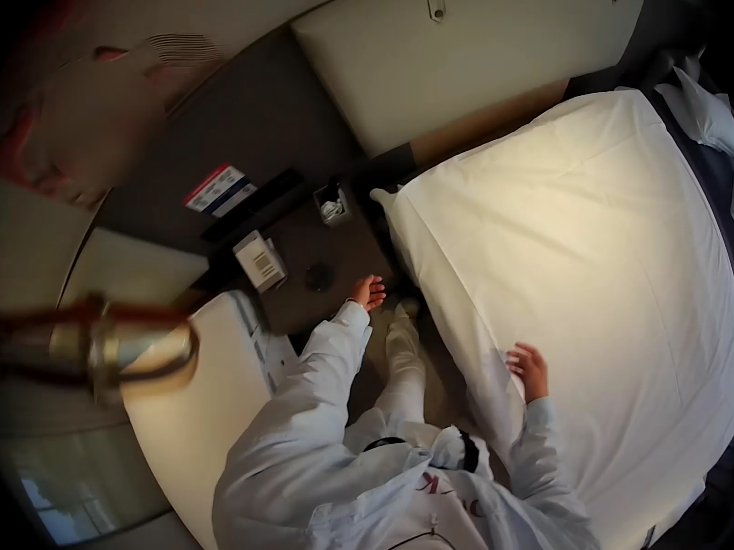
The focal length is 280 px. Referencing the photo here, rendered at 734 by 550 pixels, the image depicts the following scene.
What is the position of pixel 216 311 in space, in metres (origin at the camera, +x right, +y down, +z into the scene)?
(-0.531, 0.130, 0.880)

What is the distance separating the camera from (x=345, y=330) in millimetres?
516

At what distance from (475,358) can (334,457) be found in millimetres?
567

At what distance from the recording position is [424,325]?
1325 mm

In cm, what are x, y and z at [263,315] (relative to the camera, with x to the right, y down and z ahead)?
(-40.7, 16.0, 104.6)

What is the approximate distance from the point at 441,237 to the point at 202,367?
2.917 ft

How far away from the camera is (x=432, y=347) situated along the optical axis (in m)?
1.316

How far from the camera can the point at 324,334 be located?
485mm

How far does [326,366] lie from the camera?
0.436m

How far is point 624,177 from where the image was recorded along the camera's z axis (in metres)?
0.580

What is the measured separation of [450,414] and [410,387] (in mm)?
583

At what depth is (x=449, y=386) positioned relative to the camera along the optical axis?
46.67 inches

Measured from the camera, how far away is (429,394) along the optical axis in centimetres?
129.3

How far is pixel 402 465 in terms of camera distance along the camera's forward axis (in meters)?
0.254

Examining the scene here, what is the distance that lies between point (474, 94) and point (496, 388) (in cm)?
86.0

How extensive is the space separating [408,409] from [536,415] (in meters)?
0.343

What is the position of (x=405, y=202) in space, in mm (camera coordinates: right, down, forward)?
(107, -203, 759)

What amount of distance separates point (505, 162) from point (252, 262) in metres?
0.900
